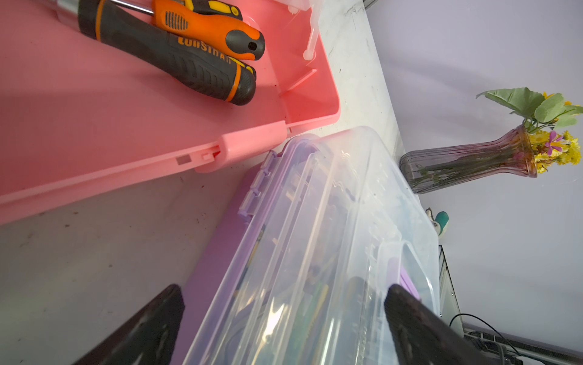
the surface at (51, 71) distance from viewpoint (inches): 5
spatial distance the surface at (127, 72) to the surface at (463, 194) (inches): 30
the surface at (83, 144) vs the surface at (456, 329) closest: surface at (83, 144)
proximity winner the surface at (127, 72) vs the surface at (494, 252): surface at (127, 72)
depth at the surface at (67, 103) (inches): 5
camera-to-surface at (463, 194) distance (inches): 23
